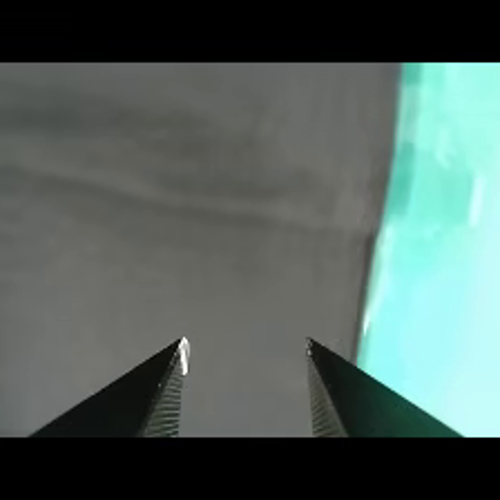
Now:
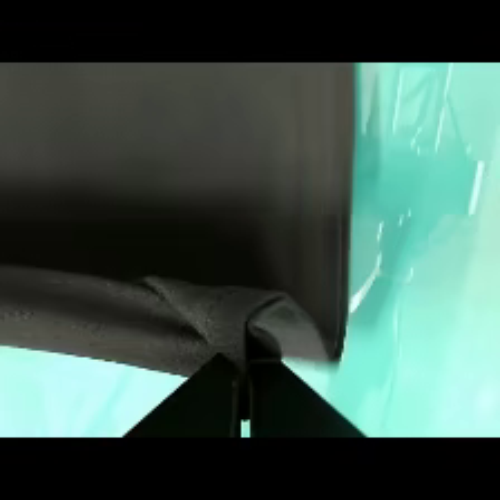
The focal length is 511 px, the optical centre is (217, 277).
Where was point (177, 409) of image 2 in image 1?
on the gripper
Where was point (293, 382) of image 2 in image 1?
on the gripper
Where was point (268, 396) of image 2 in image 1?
on the gripper
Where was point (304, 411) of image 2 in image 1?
on the gripper
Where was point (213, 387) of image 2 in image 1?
on the gripper
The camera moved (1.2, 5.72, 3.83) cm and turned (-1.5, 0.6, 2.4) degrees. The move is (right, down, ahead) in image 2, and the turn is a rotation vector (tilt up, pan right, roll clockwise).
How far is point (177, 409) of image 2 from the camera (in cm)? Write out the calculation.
In image 1: it moves with the camera, so can't triangulate
Estimated depth ≈ 11.5 cm
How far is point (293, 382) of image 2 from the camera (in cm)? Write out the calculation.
In image 1: it moves with the camera, so can't triangulate
Estimated depth ≈ 12.9 cm
